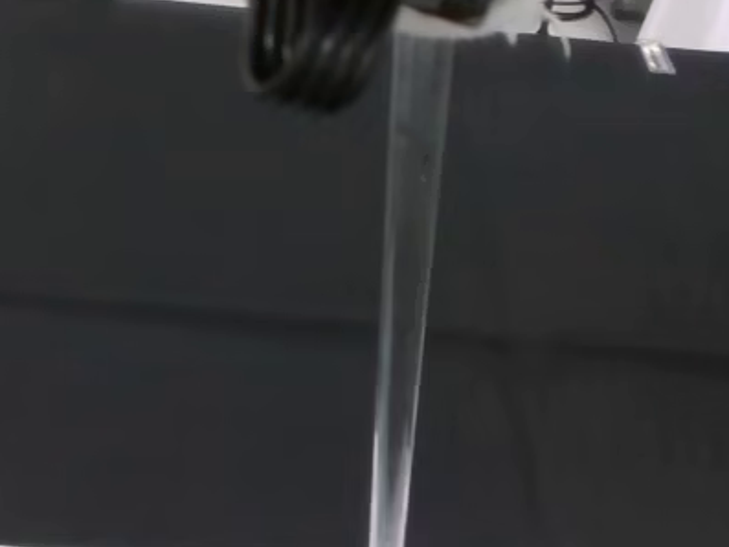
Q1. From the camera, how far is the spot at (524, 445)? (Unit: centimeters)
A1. About 51.0 centimeters from the camera.

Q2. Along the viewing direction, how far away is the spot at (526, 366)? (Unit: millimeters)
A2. It's about 550 millimeters away.

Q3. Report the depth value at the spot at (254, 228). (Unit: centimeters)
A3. I'd estimate 60.4 centimeters.

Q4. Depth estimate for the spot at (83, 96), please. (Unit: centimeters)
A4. It's roughly 68.3 centimeters from the lens.

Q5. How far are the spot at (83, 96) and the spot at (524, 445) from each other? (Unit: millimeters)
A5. Approximately 353 millimeters.

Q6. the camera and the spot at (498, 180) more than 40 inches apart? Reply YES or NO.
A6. NO

